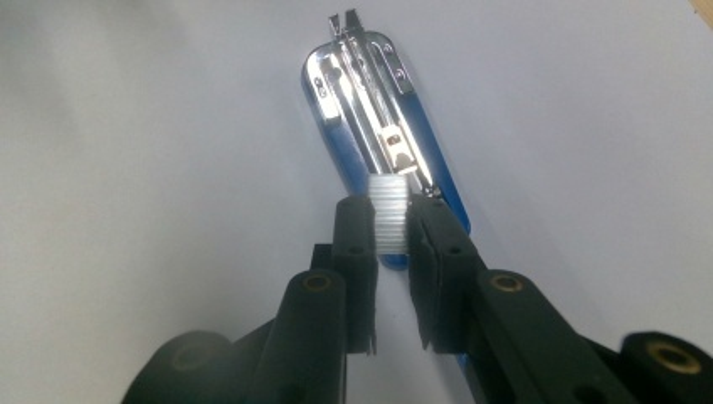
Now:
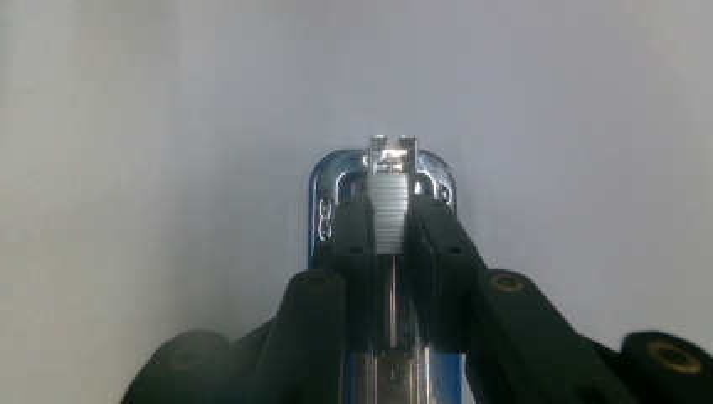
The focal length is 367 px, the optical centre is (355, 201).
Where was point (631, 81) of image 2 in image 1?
out of view
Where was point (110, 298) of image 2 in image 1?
[200, 197]
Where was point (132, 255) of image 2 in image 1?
[203, 166]
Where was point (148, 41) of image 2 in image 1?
[160, 38]
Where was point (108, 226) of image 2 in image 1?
[181, 156]
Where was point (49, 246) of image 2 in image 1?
[147, 181]
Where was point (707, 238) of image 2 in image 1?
[564, 28]
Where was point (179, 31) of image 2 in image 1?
[178, 25]
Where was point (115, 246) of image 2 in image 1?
[190, 166]
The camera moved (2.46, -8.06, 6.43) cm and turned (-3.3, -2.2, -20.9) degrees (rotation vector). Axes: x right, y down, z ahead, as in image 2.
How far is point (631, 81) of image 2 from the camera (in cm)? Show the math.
Same point in image 1: out of view, so can't triangulate
Depth by eye ≈ 16.4 cm
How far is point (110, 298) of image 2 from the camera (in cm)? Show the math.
Same point in image 1: (200, 197)
Lens distortion: small
Corrected for the turn = (200, 197) rotated by (3.3, 2.2, 20.9) degrees = (230, 124)
Shift in y = 124 − 298 = -174 px
Pixels from centre = 124 − 201 = -77 px
Depth = (focal length × move down − pixels from centre × move ahead) / shift = (367 × (-8.06) − (-77) × 6.43) / (-174) = (-2958.02 − (-495.11)) / (-174) = -2462.91 / (-174) = 14.2 cm
